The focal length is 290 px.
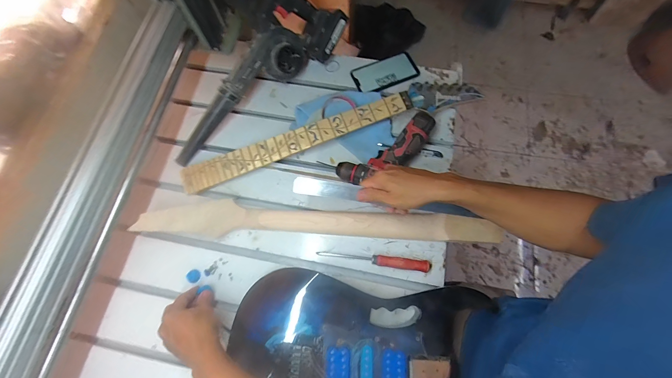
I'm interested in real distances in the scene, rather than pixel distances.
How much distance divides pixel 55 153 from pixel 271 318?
0.629 meters

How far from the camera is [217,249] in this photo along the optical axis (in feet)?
1.887

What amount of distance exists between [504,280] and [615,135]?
3.094 ft

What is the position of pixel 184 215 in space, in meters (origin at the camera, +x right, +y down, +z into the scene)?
(-0.288, 0.050, 0.544)

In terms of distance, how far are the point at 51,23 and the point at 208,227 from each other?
615 millimetres

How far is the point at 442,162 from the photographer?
24.28 inches

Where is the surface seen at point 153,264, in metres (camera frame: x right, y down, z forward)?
(-0.365, 0.151, 0.572)

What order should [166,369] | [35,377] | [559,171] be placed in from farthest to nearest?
1. [559,171]
2. [166,369]
3. [35,377]

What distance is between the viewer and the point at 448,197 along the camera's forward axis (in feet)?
1.380

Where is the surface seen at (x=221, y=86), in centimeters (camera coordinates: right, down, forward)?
(-23.3, -20.9, 58.4)

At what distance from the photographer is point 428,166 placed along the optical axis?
2.018ft

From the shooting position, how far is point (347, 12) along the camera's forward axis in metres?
1.534

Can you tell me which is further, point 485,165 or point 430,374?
point 485,165

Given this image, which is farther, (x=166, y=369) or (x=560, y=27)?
(x=560, y=27)

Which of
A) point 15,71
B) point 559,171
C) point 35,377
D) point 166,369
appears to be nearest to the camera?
point 35,377

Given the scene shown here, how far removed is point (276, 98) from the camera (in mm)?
679

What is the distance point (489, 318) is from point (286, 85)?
2.123 ft

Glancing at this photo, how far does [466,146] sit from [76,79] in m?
1.506

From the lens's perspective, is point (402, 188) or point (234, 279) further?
point (234, 279)

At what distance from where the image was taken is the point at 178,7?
49.7 centimetres

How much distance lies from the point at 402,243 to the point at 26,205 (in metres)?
0.778

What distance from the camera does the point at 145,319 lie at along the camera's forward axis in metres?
0.540

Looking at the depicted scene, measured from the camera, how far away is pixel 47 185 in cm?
63.2
